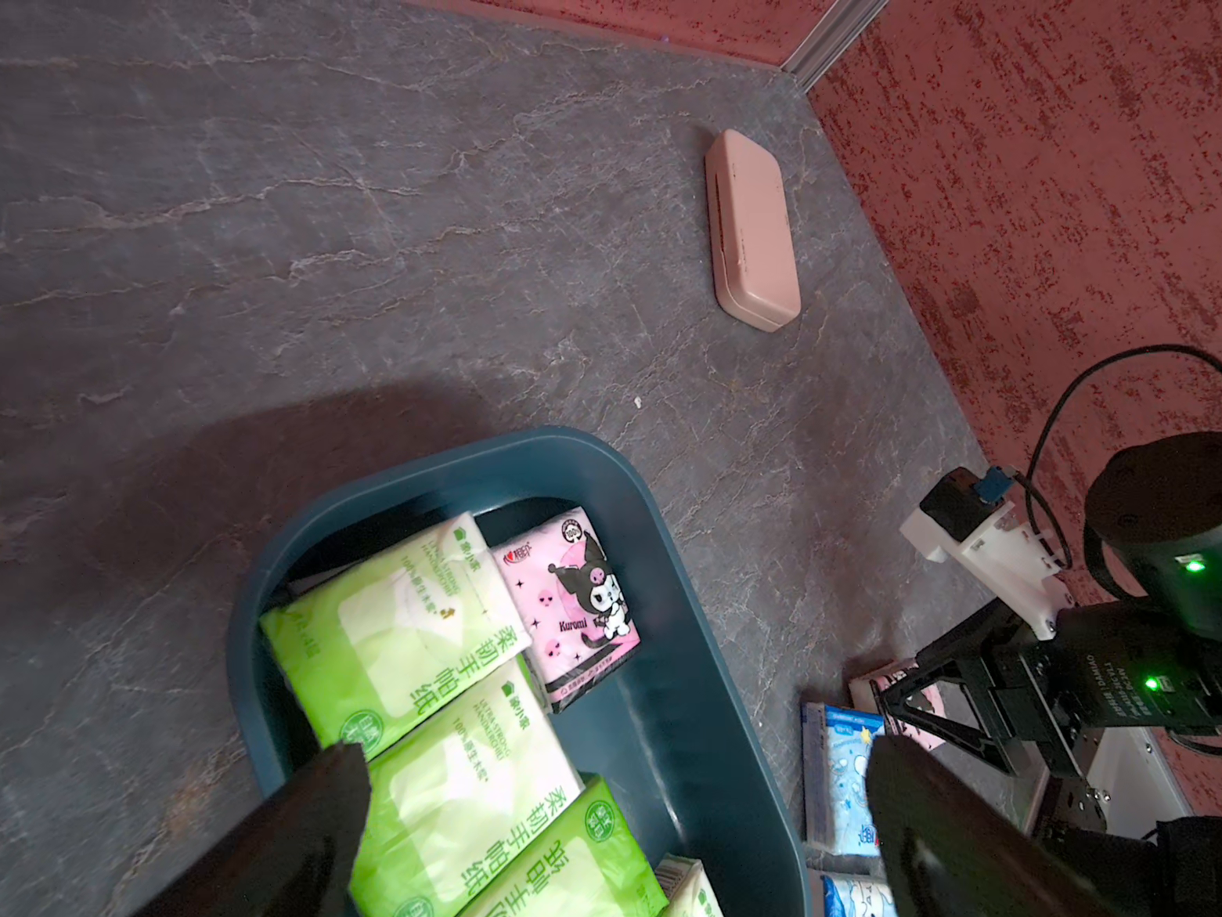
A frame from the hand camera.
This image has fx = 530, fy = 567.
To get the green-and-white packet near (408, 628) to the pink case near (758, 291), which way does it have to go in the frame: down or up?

up

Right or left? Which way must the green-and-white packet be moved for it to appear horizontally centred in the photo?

right

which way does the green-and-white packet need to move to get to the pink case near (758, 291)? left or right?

right

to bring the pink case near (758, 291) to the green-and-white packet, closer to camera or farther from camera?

closer

